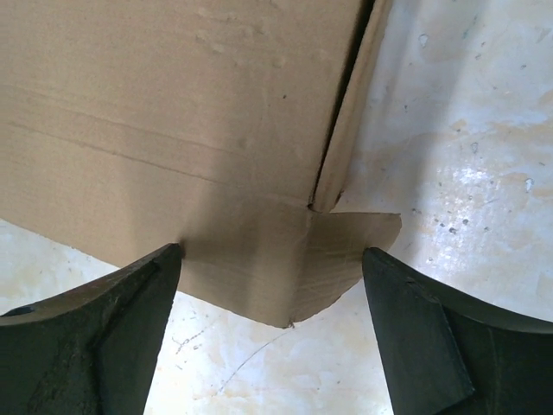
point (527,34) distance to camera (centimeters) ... 14.7
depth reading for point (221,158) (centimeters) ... 13.3
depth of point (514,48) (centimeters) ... 15.0
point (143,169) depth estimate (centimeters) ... 14.6
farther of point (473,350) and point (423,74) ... point (423,74)
